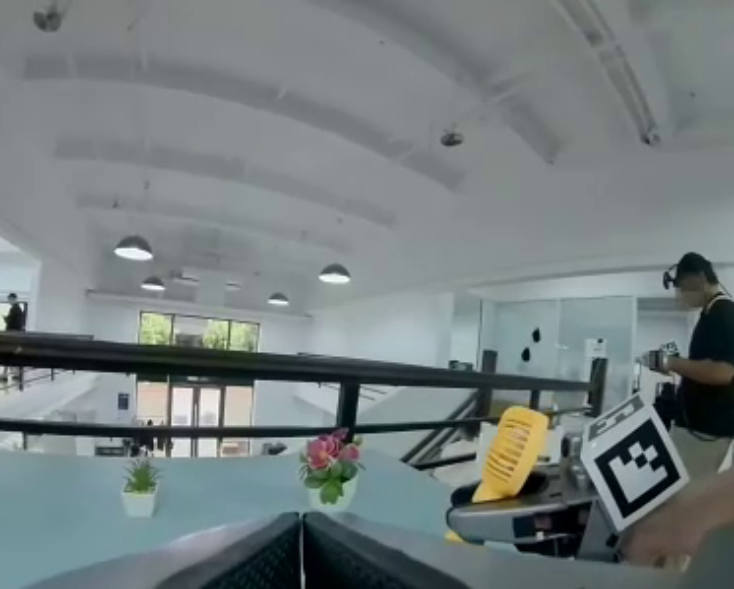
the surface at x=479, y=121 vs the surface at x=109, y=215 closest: surface at x=479, y=121
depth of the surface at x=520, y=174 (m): 4.06
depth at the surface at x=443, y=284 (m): 5.00
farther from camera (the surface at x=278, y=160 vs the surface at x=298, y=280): surface at x=298, y=280
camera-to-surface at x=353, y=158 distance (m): 4.06
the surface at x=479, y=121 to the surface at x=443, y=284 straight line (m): 2.47
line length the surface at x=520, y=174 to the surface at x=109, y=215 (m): 6.56
